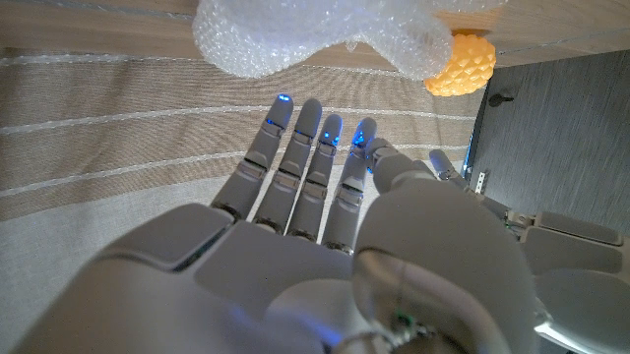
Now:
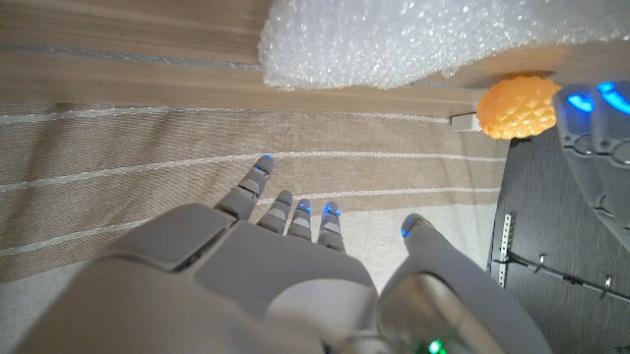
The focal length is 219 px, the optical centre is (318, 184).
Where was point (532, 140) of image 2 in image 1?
[513, 99]
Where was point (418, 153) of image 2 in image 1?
[388, 110]
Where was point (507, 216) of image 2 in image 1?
[481, 174]
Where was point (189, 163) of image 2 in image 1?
[155, 115]
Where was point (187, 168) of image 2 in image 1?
[154, 120]
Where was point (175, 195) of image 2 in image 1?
[145, 146]
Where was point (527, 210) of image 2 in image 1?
[499, 168]
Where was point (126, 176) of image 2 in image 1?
[93, 126]
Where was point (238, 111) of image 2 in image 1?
[201, 61]
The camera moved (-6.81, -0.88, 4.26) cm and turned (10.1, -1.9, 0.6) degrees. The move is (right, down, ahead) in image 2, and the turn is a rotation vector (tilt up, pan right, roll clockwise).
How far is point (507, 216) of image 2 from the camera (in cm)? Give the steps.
Same point in image 1: (481, 174)
Lens distortion: small
Corrected for the turn = (481, 174) rotated by (-10.1, 1.9, -0.6) degrees = (494, 211)
Shift in x = 494 - 507 = -13 px
Pixels from centre = 494 - 318 = 176 px
Depth = (focal length * move right - pixels from centre * move ahead) / shift = (219 * (-6.81) - 176 * 4.26) / (-13) = (-1491.39 - 749.76) / (-13) = -2241.15 / (-13) = 172.4 cm
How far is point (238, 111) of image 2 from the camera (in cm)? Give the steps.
Same point in image 1: (201, 61)
Lens distortion: small, but non-square pixels can throw off triangulation
Depth ~ 51.0 cm
